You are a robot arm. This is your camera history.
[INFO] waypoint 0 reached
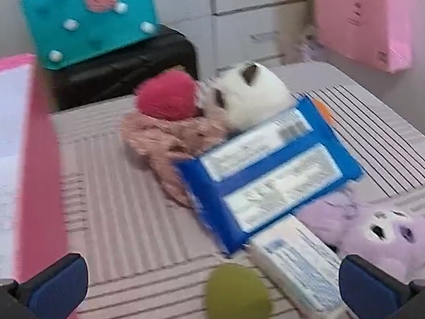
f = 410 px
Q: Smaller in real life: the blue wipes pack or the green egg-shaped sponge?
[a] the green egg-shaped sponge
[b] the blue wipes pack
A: a
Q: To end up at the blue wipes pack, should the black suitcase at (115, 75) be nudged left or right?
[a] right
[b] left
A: a
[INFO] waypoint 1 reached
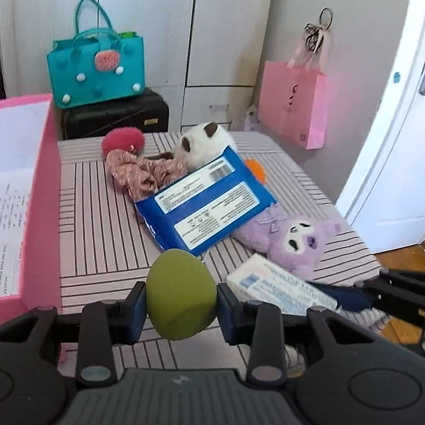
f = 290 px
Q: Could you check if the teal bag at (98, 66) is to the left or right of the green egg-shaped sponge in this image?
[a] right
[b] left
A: b
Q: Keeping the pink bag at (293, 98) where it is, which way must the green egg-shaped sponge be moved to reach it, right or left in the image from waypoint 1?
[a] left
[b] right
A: b
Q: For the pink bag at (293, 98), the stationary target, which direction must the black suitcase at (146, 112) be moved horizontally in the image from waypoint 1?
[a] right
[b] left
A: a
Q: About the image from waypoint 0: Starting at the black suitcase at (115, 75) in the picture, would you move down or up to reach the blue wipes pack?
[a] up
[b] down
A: b
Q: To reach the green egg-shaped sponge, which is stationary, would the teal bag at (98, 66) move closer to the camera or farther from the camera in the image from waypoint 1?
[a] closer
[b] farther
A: a
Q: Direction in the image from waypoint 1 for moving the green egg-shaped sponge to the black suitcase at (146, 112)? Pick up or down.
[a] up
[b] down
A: a
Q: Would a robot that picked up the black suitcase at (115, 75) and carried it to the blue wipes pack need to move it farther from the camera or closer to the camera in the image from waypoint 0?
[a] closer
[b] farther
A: a
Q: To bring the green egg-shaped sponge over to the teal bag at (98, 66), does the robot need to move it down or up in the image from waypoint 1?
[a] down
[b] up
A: b
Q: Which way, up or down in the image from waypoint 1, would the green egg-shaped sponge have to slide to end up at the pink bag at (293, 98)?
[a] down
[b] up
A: b
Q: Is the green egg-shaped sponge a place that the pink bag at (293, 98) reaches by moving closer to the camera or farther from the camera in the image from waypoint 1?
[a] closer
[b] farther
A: a
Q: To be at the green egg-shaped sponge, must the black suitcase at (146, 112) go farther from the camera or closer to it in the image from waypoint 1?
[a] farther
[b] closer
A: b
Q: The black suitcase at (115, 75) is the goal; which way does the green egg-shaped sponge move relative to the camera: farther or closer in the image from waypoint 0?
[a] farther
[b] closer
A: a
